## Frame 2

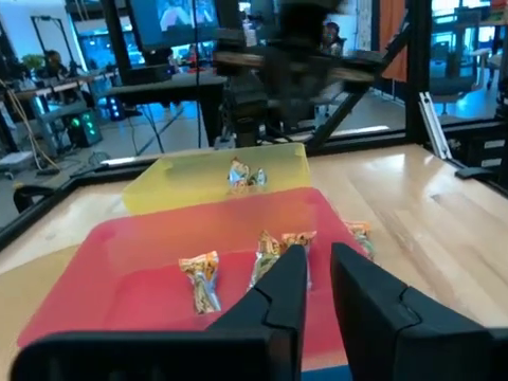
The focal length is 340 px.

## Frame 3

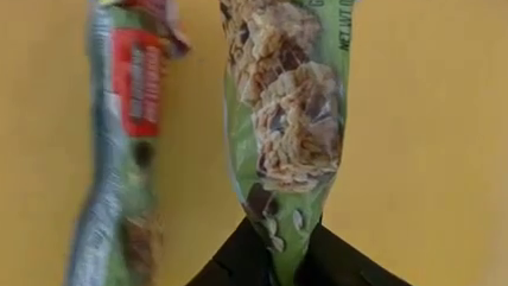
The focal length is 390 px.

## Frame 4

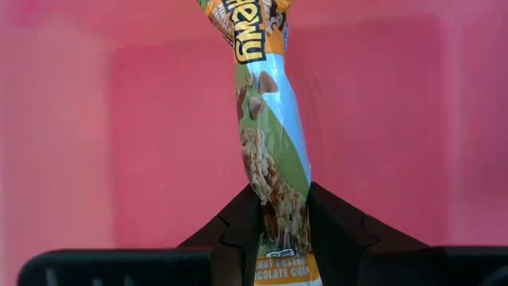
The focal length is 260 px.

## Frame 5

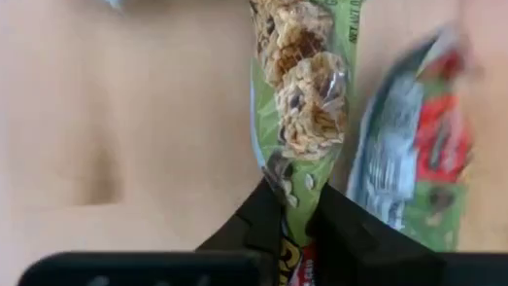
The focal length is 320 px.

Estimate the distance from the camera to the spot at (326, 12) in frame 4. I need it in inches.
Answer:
6.2 in
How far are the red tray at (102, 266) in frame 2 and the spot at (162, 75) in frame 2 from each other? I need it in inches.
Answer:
36.5 in
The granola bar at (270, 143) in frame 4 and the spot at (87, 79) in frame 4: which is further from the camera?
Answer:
the spot at (87, 79) in frame 4
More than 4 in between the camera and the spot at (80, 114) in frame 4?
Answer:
yes
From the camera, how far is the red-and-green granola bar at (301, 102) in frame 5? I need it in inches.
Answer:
3.2 in
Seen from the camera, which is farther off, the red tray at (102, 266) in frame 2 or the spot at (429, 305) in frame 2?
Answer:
the red tray at (102, 266) in frame 2
